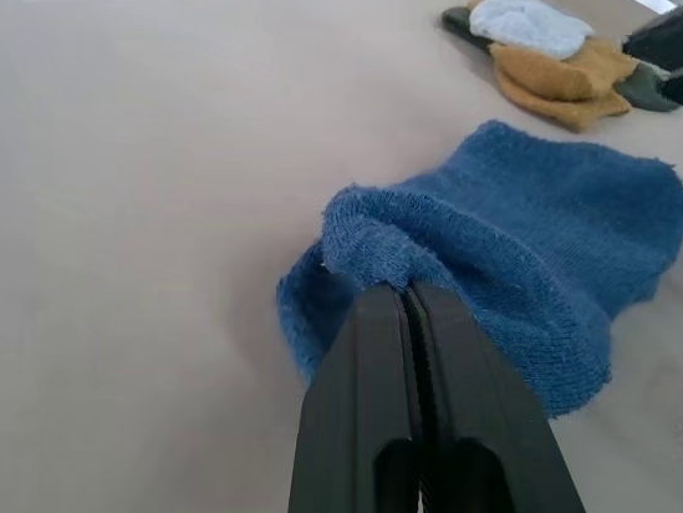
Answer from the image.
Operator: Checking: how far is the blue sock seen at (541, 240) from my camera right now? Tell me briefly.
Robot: The blue sock seen at (541, 240) appears at a camera distance of 17.6 cm.
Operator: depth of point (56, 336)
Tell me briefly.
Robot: From the viewpoint of this photo, point (56, 336) is 11.7 cm away.
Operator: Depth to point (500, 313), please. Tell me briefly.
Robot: From where the picture was taken, point (500, 313) is about 12.1 cm away.
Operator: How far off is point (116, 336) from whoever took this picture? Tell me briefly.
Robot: The range from the camera to point (116, 336) is 12.1 cm.
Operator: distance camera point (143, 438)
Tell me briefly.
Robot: Point (143, 438) appears at a camera distance of 10.6 cm.
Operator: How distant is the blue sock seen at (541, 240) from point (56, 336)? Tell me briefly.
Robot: The Euclidean distance from point (56, 336) to the blue sock seen at (541, 240) measures 15.5 cm.
